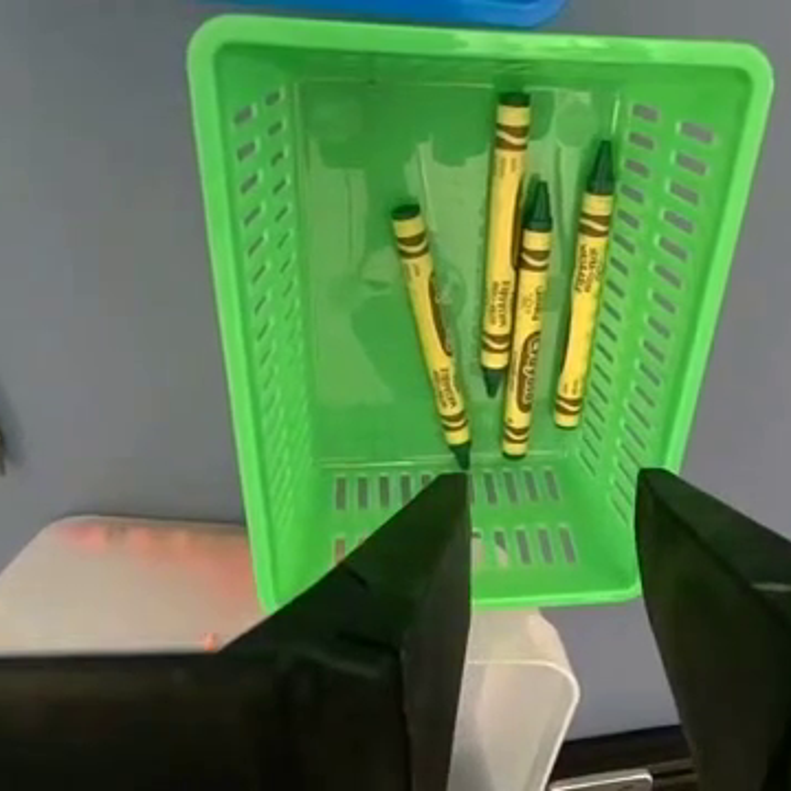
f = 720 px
Question: What is the forward (approach-axis) distance from the jaw tips to the green tray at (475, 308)?
a: 5.6 cm b: 11.7 cm c: 24.4 cm d: 51.1 cm
Answer: b

Question: Looking at the wrist camera feed, what's the up/down separation between the green tray and the gripper's pointing line? [centimeters]
Answer: up: 0.3 cm

Question: If you want to line up with the green tray, is it a left or a right move?
a: left b: right
Answer: a

